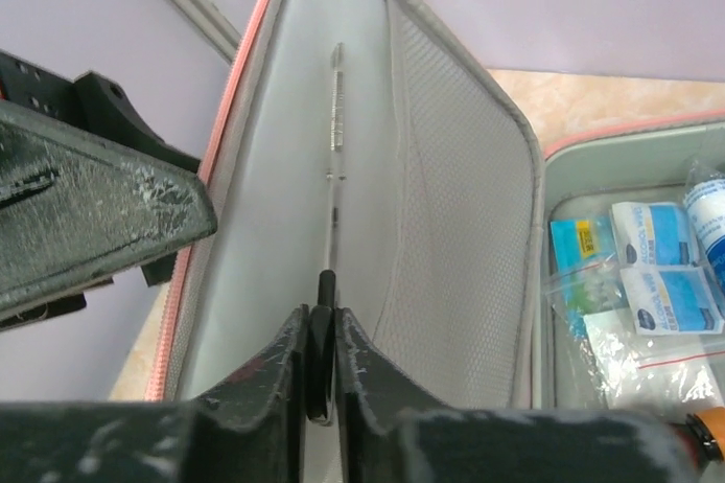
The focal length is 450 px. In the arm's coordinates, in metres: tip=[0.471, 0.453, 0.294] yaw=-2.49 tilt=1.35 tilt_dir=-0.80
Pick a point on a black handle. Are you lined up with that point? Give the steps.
Black handle: pixel (321, 361)
Going straight down, the gripper lands at: (322, 316)
Gap right in the picture ~ 0.009 m
Gap up in the picture ~ -0.019 m
Picture right, in the arm's axes = (cos(yaw), sin(yaw)) = (cos(-2.49), sin(-2.49)) = (-0.795, -0.606)
Picture up, in the arm's axes = (-sin(yaw), cos(yaw)) = (0.606, -0.795)
Move = gap right * picture right + gap up * picture up = 0.009 * (-0.795, -0.606) + (-0.019) * (0.606, -0.795) = (-0.019, 0.010) m
Goal = tip + move = (0.471, 0.453) + (-0.019, 0.010) = (0.452, 0.463) m
Length of the move = sqrt((-0.019)**2 + 0.010**2) = 0.021 m
Lined up (within 0.02 m)? 0.021 >= 0.02, so no
